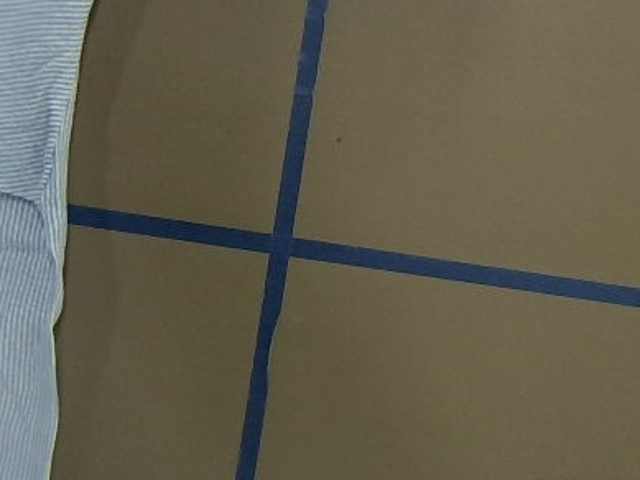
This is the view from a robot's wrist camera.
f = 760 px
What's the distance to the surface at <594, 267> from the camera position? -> About 37.9 cm
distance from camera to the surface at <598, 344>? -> About 38.1 cm
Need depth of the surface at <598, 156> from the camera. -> About 37.4 cm
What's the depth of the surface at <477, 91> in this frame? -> About 37.6 cm
